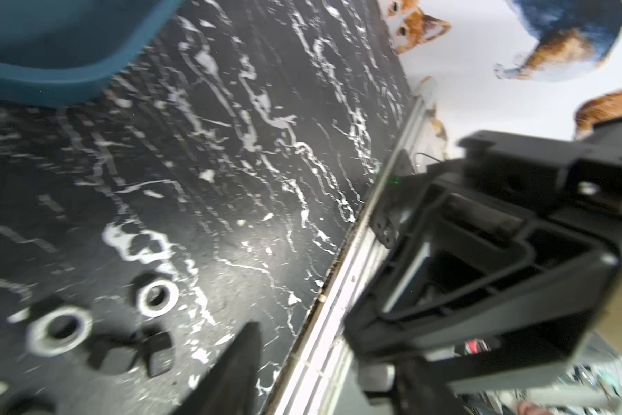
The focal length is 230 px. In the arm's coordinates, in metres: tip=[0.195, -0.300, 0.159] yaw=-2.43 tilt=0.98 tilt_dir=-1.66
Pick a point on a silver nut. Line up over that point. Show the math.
Silver nut: at (157, 294)
Spot straight below the gripper: (324, 333)
Offset right in the picture: about -0.028 m
Offset up in the picture: about -0.001 m
Picture right, in the arm's axes = (cos(yaw), sin(yaw)) = (cos(-2.43), sin(-2.43)) = (-0.757, -0.653)
Picture up, in the arm's axes = (-sin(yaw), cos(yaw)) = (0.653, -0.757)
Move = offset right * picture right + offset up * picture up = -0.028 * (-0.757, -0.653) + (-0.001) * (0.653, -0.757) = (0.021, 0.019) m
Target = tip + move = (0.195, -0.300) + (0.021, 0.019) = (0.216, -0.281) m
Distance to move = sqrt(0.021^2 + 0.019^2) = 0.028 m
Already lined up (within 0.02 m)? 0.028 >= 0.02, so no
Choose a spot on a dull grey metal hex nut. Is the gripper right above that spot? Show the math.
Dull grey metal hex nut: at (54, 348)
Spot straight below the gripper: (324, 333)
Offset right in the picture: about -0.076 m
Offset up in the picture: about -0.023 m
Picture right, in the arm's axes = (cos(yaw), sin(yaw)) = (cos(-2.43), sin(-2.43)) = (-0.757, -0.653)
Picture up, in the arm's axes = (-sin(yaw), cos(yaw)) = (0.653, -0.757)
Move = offset right * picture right + offset up * picture up = -0.076 * (-0.757, -0.653) + (-0.023) * (0.653, -0.757) = (0.043, 0.067) m
Target = tip + move = (0.195, -0.300) + (0.043, 0.067) = (0.238, -0.233) m
Distance to move = sqrt(0.043^2 + 0.067^2) = 0.080 m
Lined up (within 0.02 m)? 0.080 >= 0.02, so no
